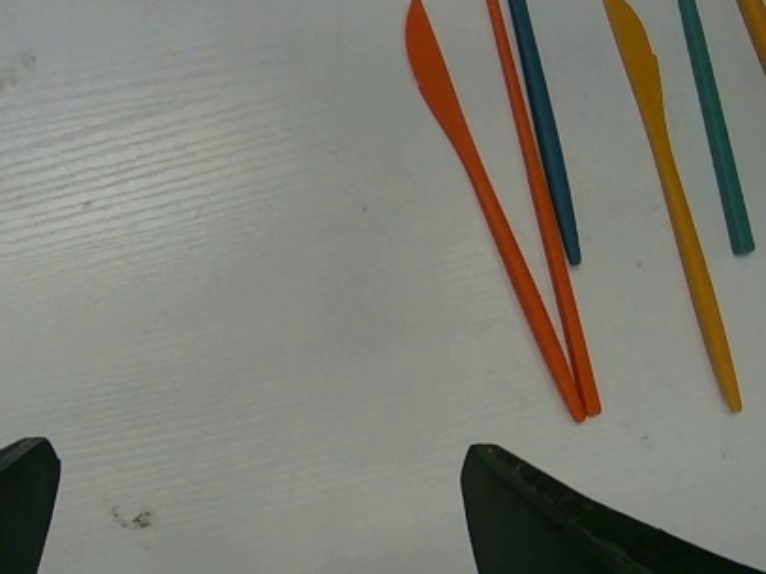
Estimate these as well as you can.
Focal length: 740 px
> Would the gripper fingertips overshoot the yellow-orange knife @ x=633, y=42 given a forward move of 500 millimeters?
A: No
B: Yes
B
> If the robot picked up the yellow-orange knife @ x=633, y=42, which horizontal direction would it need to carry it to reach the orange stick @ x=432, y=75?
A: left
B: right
A
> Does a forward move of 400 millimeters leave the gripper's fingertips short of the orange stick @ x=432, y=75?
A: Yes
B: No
B
